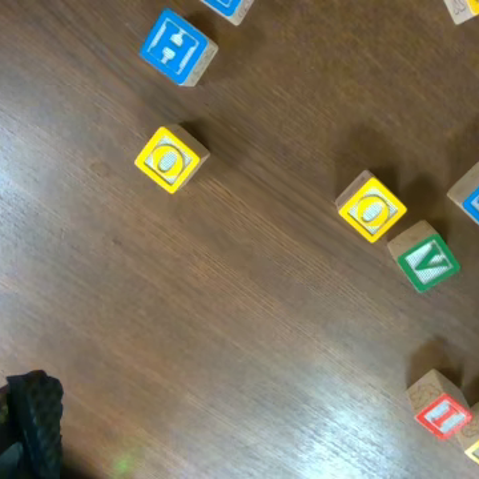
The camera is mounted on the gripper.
### need width of the yellow-faced cube at pixel [173, 155]
(Unit: mm)
Approx. 33 mm

### Need depth of the yellow-faced cube at pixel [173, 155] from the camera. (Unit: mm)
Approx. 261 mm

